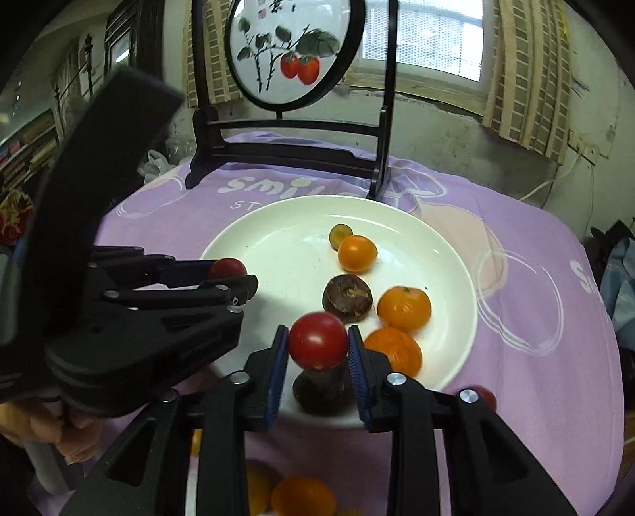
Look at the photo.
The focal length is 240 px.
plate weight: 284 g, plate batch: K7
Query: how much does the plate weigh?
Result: 284 g
Query: For this image, is the camera closer to the surface at (307, 434) or not, when compared with the surface at (507, 343)?
Result: Yes
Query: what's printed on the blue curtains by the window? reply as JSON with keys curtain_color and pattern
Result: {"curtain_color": "beige/tan, not blue", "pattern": "stripes and small rectangles"}
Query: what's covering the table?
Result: a light purple printed tablecloth
Query: Identify the one closer to the camera: the dark brown fruit near (324, 391) or the surface at (399, 302).
Result: The dark brown fruit near (324, 391)
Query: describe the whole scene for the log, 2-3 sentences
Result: A black two-jaw gripper is at a shiny red, tomato-like fruit near the edge of a round plate that also holds orange, greenish-yellow and dark brown fruits. Behind the plate is a black stand with a round panel showing red fruits and leaves, with a window and patterned curtains beyond. More fruit is partly visible below the gripper, and part of a person's hand shows at the left.
